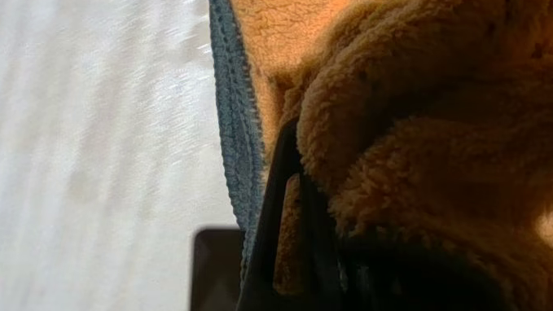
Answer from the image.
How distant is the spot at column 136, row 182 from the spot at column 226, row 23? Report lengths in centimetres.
6.3 cm
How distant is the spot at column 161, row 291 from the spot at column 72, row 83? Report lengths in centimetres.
7.1 cm
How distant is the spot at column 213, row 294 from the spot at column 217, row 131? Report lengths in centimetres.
5.2 cm
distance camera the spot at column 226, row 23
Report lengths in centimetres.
13.1 cm
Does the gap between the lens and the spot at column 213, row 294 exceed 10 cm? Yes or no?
Yes
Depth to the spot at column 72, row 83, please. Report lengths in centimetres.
16.3 cm
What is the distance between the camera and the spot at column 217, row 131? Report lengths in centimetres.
16.1 cm
